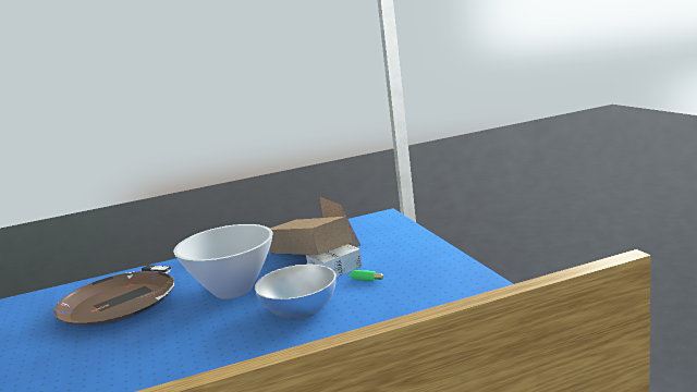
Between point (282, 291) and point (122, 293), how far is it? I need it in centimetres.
30
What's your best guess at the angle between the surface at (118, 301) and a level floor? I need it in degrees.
0
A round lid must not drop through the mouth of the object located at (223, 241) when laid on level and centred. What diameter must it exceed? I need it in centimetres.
15
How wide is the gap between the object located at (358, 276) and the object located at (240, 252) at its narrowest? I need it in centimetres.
13
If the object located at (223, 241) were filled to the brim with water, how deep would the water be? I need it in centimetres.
8
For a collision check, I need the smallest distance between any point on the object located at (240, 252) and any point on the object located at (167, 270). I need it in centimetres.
12
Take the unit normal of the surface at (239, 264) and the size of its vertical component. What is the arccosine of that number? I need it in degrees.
66
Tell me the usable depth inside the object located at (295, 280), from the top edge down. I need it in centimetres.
5
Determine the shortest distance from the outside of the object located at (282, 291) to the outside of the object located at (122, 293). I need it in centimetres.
17
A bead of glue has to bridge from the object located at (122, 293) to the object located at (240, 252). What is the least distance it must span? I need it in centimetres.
4
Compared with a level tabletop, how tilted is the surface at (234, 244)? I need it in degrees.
62
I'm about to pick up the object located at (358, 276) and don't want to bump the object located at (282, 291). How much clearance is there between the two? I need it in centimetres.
6
